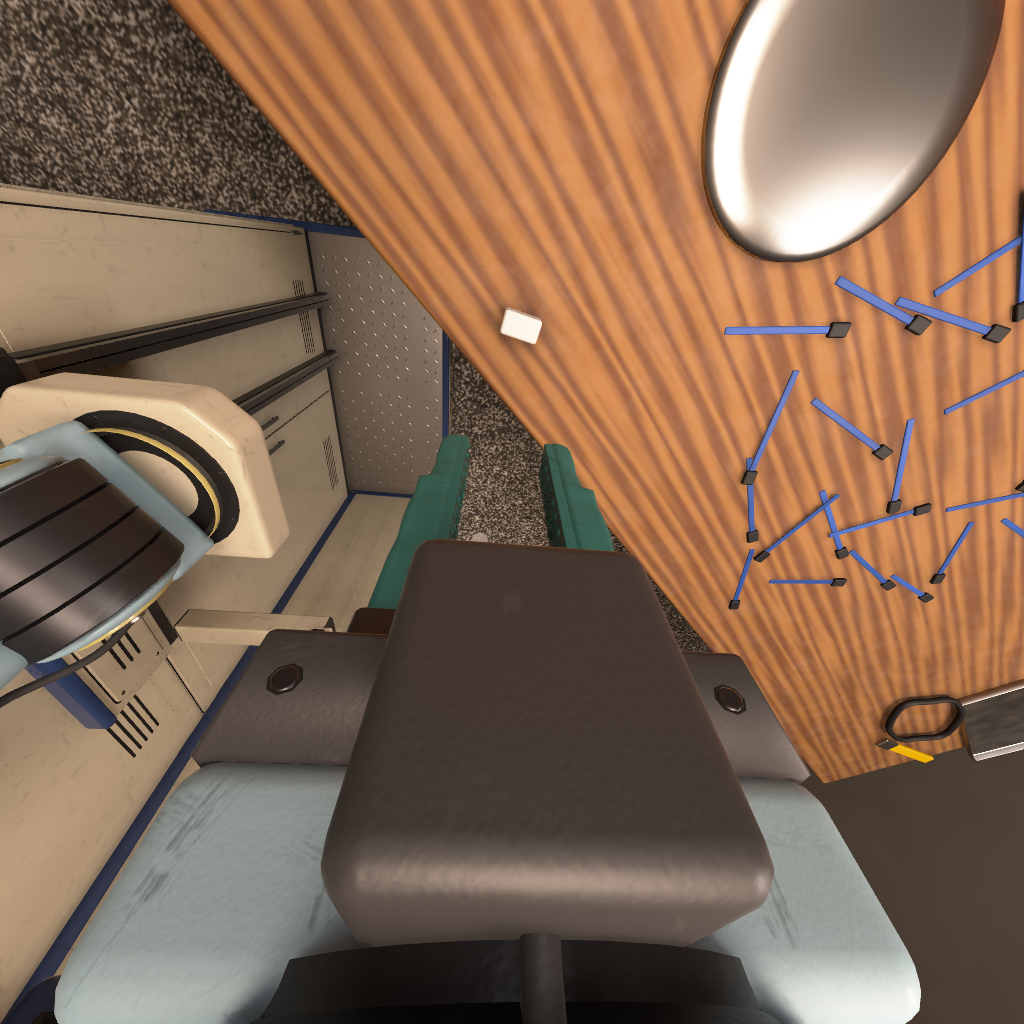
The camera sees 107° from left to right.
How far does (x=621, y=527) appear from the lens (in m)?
0.711

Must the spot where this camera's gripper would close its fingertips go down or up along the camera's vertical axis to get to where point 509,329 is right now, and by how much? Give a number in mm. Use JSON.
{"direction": "up", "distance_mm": 212}

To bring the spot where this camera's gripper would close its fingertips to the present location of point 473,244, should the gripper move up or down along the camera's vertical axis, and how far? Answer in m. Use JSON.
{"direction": "up", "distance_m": 0.304}

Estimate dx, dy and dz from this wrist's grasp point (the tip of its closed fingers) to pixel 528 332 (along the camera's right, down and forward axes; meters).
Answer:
(0.024, -0.210, 0.327)

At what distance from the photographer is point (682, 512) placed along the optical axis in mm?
693

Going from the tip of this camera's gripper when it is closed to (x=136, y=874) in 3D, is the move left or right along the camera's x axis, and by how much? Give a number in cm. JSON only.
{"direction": "left", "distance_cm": 3.4}

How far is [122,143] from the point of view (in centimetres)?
94.5

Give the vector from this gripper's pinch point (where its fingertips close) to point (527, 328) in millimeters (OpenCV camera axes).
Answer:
(23, -213, 324)

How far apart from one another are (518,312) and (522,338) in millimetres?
31

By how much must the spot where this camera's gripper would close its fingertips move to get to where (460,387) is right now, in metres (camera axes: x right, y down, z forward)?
(-0.173, -0.400, 1.125)

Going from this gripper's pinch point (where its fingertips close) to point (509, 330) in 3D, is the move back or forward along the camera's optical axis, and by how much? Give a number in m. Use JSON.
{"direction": "forward", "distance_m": 0.325}

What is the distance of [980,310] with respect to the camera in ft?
1.683

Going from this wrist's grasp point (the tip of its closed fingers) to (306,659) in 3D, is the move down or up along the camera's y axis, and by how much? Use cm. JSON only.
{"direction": "down", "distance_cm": 4.7}

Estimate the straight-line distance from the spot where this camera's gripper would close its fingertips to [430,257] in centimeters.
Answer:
43.4

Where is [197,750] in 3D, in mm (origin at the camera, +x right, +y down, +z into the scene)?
(-38, 29, 46)

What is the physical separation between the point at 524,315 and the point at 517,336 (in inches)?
1.02

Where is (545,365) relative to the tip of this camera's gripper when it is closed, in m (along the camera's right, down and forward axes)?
(0.051, -0.187, 0.379)

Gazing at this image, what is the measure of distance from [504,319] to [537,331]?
45mm

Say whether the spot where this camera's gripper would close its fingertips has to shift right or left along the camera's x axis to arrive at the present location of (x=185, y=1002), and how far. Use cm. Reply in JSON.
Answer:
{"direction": "left", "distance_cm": 2.4}

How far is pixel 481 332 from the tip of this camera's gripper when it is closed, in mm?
420
